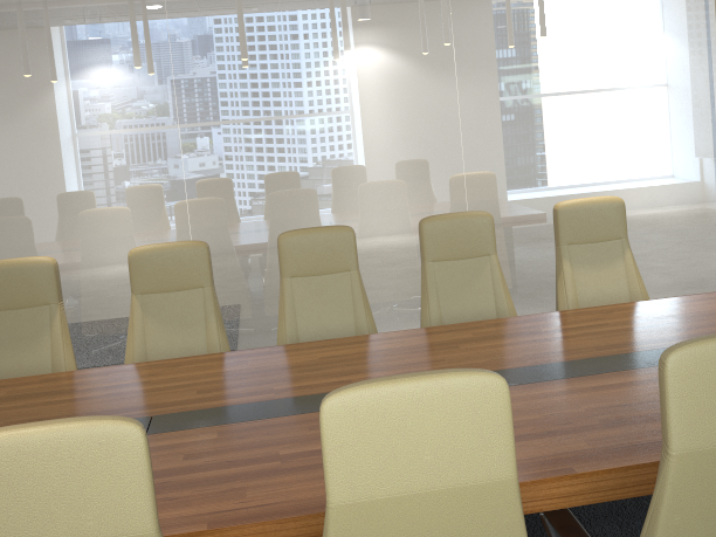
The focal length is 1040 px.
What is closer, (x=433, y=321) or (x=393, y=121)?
(x=433, y=321)

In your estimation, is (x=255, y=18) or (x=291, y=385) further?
(x=255, y=18)

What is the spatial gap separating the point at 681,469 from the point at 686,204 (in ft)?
18.7

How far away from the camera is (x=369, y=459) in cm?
234

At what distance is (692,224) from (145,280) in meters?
4.29

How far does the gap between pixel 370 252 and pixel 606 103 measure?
2.09 m

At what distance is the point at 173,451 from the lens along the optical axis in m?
3.72

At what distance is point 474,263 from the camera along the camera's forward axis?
5854 mm

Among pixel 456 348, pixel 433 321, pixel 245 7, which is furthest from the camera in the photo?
pixel 245 7

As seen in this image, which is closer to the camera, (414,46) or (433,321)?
(433,321)

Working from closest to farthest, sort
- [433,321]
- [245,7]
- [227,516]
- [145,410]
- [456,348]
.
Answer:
[227,516] < [145,410] < [456,348] < [433,321] < [245,7]

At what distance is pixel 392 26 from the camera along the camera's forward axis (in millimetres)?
7383

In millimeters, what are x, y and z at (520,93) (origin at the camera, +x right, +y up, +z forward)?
(1195, 1295, 7543)

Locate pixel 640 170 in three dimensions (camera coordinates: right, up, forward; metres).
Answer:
(2.14, 0.74, 7.71)

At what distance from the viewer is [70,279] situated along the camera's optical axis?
741 centimetres

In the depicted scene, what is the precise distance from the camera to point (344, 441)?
7.64 feet

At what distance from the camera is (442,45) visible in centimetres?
744

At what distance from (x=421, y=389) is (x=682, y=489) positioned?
0.69 m

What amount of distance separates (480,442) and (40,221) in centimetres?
559

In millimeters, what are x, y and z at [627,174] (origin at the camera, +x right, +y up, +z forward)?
(2043, 707, 7711)

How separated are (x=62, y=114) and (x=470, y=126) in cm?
286

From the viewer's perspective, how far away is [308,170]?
747cm

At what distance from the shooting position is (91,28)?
7.19m
